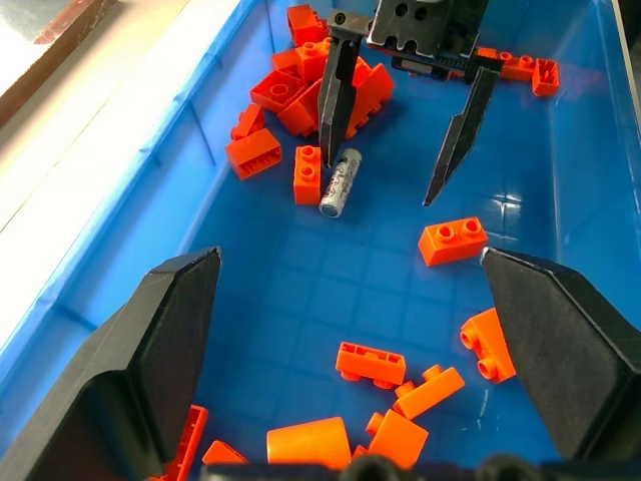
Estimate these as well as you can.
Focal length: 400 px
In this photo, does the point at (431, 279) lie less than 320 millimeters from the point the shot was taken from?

Yep.

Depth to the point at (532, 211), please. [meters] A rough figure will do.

Roughly 0.23 meters.

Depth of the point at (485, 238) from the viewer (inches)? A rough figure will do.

Roughly 8 inches.

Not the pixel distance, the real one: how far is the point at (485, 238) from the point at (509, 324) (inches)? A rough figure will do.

Roughly 5 inches.

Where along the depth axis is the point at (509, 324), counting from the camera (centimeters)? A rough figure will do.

Roughly 9 centimeters.

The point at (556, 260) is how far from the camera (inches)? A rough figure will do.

Roughly 8 inches.

